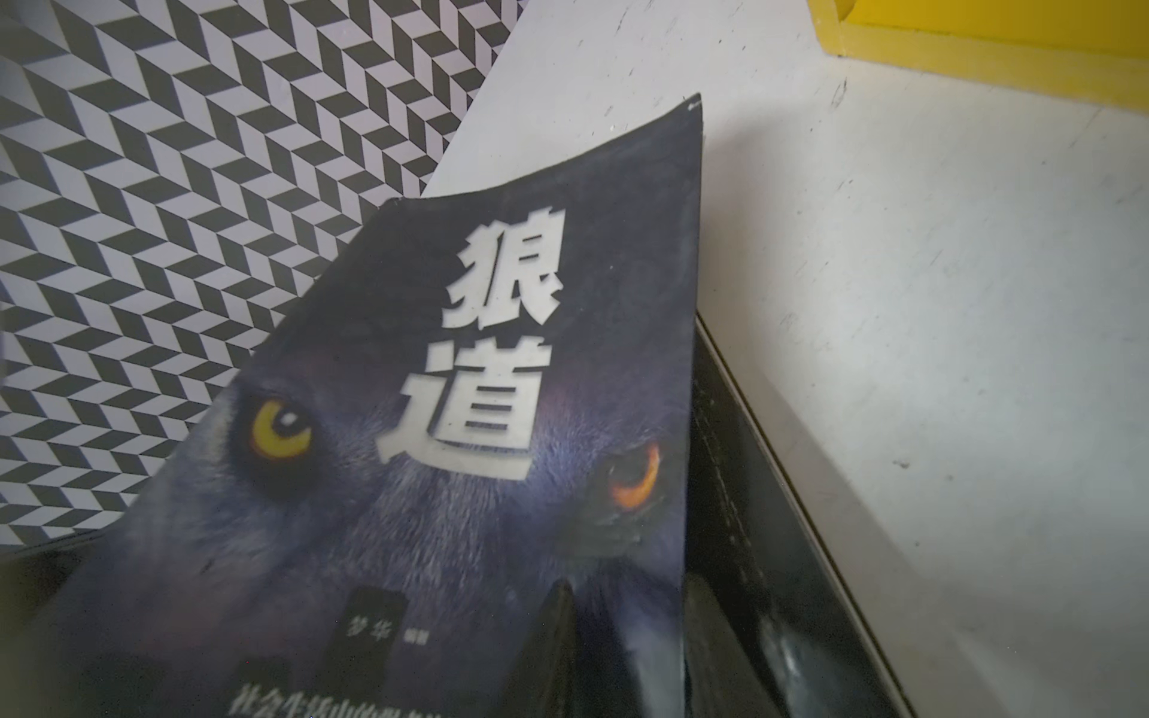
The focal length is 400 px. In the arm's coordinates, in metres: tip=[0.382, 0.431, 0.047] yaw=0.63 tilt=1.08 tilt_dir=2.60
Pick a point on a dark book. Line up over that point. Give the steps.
Dark book: at (434, 529)
Where the gripper would land: (665, 598)
Offset right in the image ≈ -0.045 m
Offset up in the image ≈ 0.015 m
Image right, in the arm's axes = (cos(yaw), sin(yaw)) = (cos(0.63), sin(0.63)) = (0.808, 0.589)
Image up, in the arm's axes = (-sin(yaw), cos(yaw)) = (-0.589, 0.808)
Move = offset right × image right + offset up × image up = -0.045 × (0.808, 0.589) + 0.015 × (-0.589, 0.808) = (-0.045, -0.014) m
Target = tip + move = (0.382, 0.431) + (-0.045, -0.014) = (0.337, 0.417) m
Distance to move = √((-0.045)² + (-0.014)²) = 0.047 m
Lined up before moving (within 0.02 m)? 0.047 ≥ 0.02, so no
